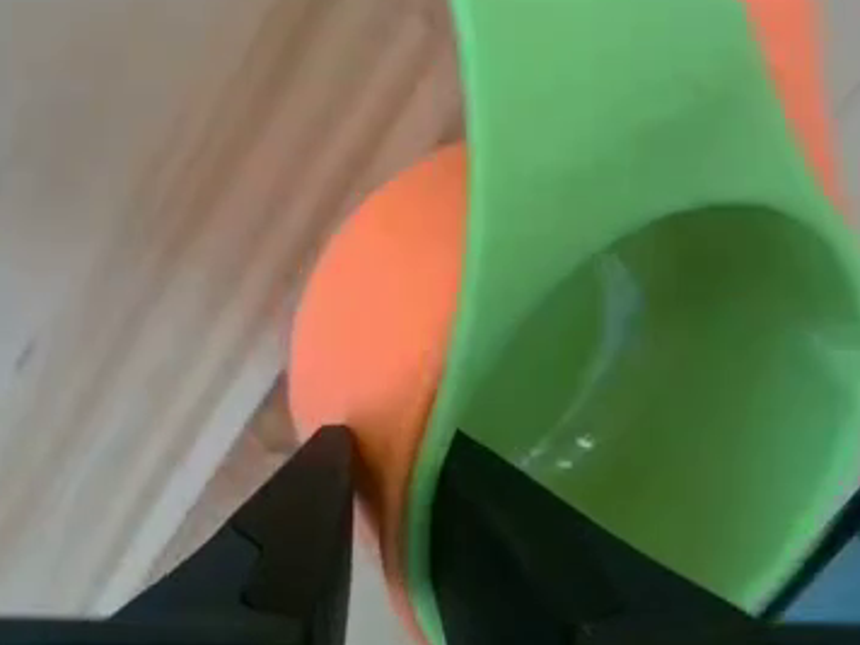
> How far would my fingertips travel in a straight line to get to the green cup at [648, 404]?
5.8 cm
